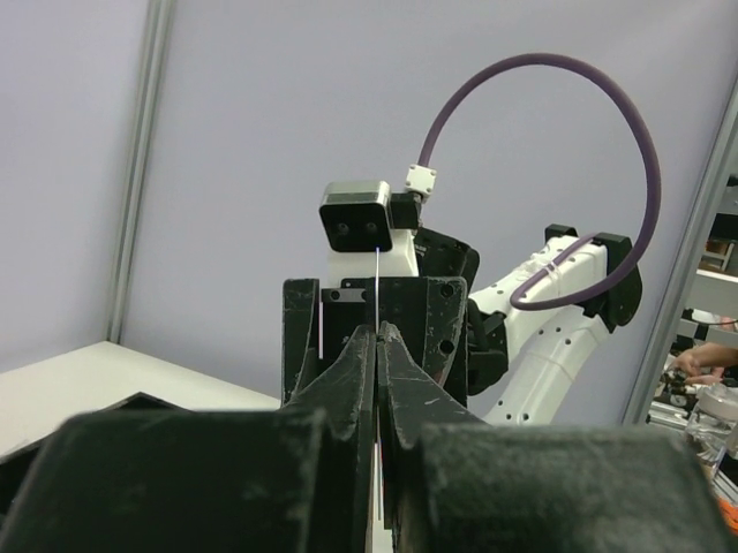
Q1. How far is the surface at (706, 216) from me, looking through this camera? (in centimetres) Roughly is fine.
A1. About 73cm.

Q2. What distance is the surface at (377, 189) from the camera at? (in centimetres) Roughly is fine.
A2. About 27cm.

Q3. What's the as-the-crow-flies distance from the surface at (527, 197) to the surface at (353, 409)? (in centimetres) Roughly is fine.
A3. About 77cm.

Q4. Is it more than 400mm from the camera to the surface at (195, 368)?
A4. Yes.

